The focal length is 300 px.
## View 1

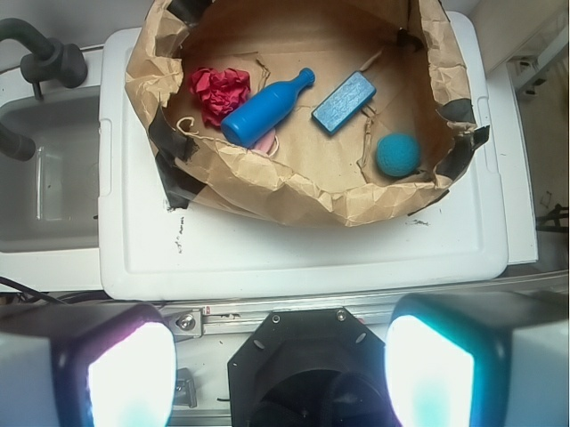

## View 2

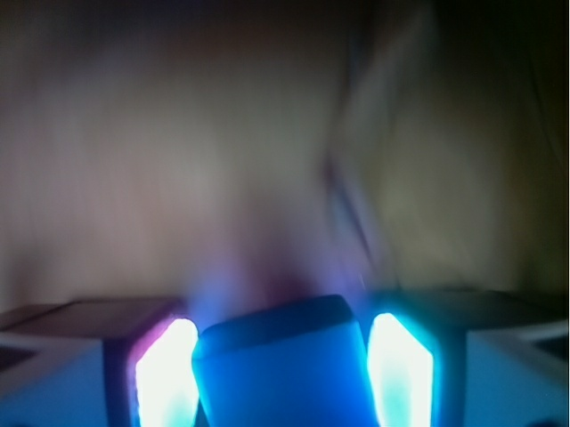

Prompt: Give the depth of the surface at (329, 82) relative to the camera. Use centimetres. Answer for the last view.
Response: ~9.7cm

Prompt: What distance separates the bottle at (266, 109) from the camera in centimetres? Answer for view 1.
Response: ~27.1cm

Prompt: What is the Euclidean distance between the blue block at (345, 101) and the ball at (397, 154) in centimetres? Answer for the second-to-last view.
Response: ~7.2cm

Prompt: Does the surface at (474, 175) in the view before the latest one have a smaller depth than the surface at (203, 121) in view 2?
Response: no

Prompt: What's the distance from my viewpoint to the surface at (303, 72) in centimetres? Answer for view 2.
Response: ~9.7cm

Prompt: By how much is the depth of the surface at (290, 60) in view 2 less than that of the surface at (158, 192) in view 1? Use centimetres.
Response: 21.2cm

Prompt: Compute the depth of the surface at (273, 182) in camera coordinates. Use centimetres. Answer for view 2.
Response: ~9.7cm

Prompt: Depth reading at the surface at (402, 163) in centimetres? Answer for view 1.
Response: ~26.6cm

